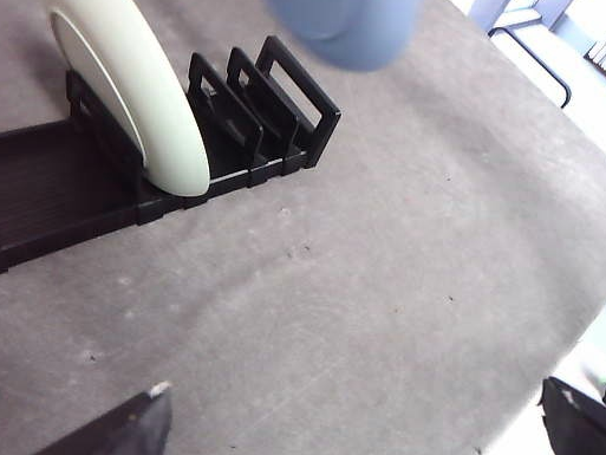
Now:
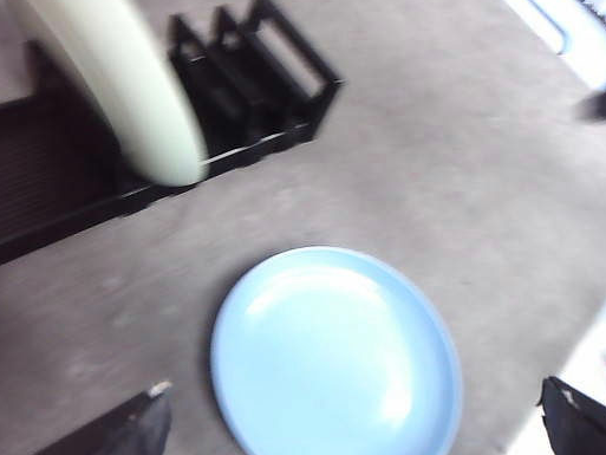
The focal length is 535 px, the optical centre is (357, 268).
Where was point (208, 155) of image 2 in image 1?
[219, 174]
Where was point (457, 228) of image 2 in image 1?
[446, 250]
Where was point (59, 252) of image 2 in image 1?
[81, 252]
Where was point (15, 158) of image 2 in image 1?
[48, 171]
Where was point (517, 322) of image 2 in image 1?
[501, 337]
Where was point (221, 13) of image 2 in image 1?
[237, 54]
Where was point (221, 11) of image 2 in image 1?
[238, 52]
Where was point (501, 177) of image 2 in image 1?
[490, 207]
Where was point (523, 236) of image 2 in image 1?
[510, 261]
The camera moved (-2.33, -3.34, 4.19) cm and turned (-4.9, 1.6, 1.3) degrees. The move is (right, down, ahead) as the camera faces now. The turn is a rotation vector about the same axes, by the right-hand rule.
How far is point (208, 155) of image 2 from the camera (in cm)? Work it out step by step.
Match in image 1: (219, 174)
Lens distortion: small
Without the rotation = (219, 174) rotated by (4.9, -1.6, -1.3) degrees = (197, 129)
Shift in y = 129 − 155 = -26 px
Pixels from centre = 129 − 268 = -139 px
Depth = (focal length × move down − pixels from centre × move ahead) / shift = (535 × (-3.34) − (-139) × 4.19) / (-26) = (-1786.9 − (-582.41)) / (-26) = -1204.49 / (-26) = 46.3 cm
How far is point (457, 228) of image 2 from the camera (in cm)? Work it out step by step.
Match in image 1: (446, 250)
Lens distortion: small
Without the rotation = (446, 250) rotated by (4.9, -1.6, -1.3) degrees = (430, 202)
Shift in x = 430 − 457 = -27 px
Pixels from centre = 430 − 357 = 73 px
Depth = (focal length × move right − pixels from centre × move ahead) / shift = (535 × (-2.33) − 73 × 4.19) / (-27) = (-1246.55 − 305.87) / (-27) = -1552.42 / (-27) = 57.5 cm
